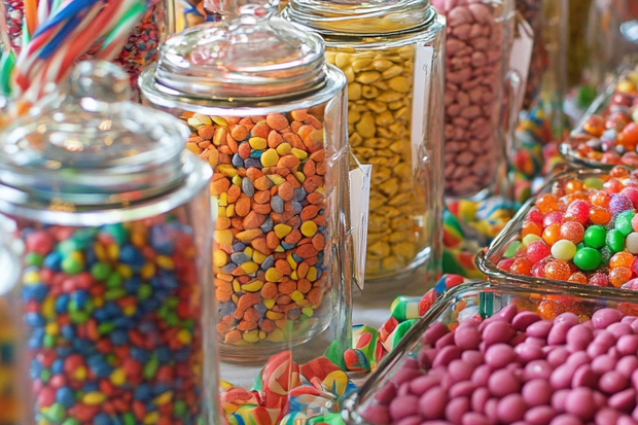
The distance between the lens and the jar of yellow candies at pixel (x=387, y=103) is 5.2 feet.
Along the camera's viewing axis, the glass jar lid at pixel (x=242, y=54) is 4.8 feet out.
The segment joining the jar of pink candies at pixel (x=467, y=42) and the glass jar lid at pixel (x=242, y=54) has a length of 1.1 feet.
